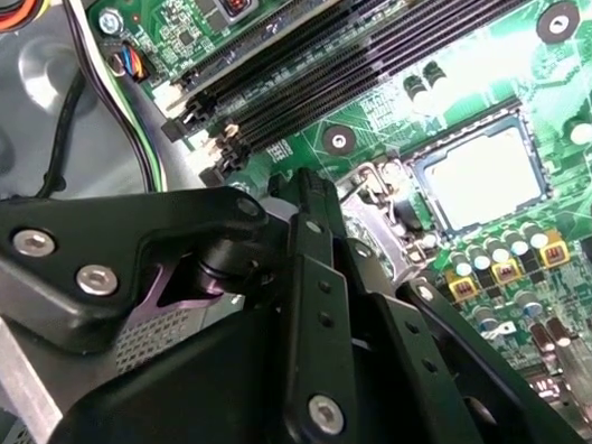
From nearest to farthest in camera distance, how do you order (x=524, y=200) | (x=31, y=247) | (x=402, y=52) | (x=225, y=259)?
1. (x=31, y=247)
2. (x=225, y=259)
3. (x=402, y=52)
4. (x=524, y=200)

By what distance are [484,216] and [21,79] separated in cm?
18.4

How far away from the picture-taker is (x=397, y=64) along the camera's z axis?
0.141 meters

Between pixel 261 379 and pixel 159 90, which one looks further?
pixel 159 90

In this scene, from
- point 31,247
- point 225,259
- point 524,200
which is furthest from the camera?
point 524,200

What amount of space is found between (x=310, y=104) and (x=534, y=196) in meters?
0.090

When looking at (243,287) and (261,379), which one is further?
(243,287)

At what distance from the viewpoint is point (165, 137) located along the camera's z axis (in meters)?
0.172

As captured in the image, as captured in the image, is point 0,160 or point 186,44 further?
point 0,160

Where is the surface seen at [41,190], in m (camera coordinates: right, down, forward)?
(-0.111, -0.014, 0.187)

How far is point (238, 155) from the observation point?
0.500 ft

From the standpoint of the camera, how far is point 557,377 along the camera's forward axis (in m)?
0.218

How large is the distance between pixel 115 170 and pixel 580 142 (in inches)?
6.95

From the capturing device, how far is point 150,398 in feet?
0.197

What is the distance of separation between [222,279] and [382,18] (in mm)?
93

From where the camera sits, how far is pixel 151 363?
6.7 centimetres

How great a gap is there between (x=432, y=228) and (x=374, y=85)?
0.065m

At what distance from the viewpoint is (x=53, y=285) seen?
0.217ft

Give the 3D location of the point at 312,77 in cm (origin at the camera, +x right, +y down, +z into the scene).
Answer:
(0.5, -4.7, 14.7)

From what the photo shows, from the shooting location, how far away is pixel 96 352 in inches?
2.87

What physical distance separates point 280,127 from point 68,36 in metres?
0.084

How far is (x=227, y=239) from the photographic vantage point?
106 mm

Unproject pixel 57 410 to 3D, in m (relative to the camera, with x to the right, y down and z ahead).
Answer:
(-0.035, 0.028, 0.063)
